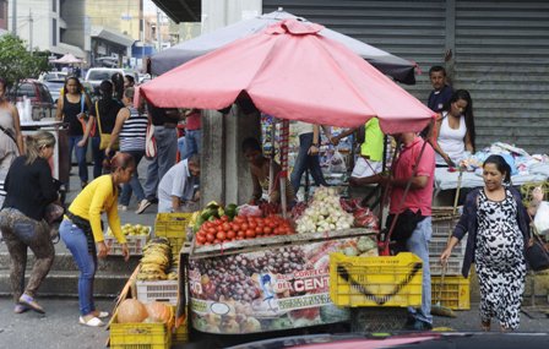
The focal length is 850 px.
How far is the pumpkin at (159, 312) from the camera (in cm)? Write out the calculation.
Opposite edges: (146, 312), (173, 312)
True size ≈ 22.1 cm
Size in pixels = 173 - 146 = 27 px
Distance from the camera = focal length * true size / size in pixels = 850 * 22.1 / 27 = 695.7 cm
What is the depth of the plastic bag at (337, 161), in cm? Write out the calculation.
Opposite edges: (336, 150), (336, 172)
True size ≈ 28.6 cm
Size in pixels = 172 - 150 = 22 px
Distance from the camera = focal length * true size / size in pixels = 850 * 28.6 / 22 = 1105.0 cm
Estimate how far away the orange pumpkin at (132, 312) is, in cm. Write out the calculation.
Opposite edges: (116, 312), (147, 312)
True size ≈ 25.2 cm
Size in pixels = 147 - 116 = 31 px
Distance from the camera = focal length * true size / size in pixels = 850 * 25.2 / 31 = 691.0 cm
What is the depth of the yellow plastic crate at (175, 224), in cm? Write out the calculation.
Opposite edges: (153, 225), (188, 225)
True size ≈ 36.7 cm
Size in pixels = 188 - 153 = 35 px
Distance from the camera = focal length * true size / size in pixels = 850 * 36.7 / 35 = 891.3 cm
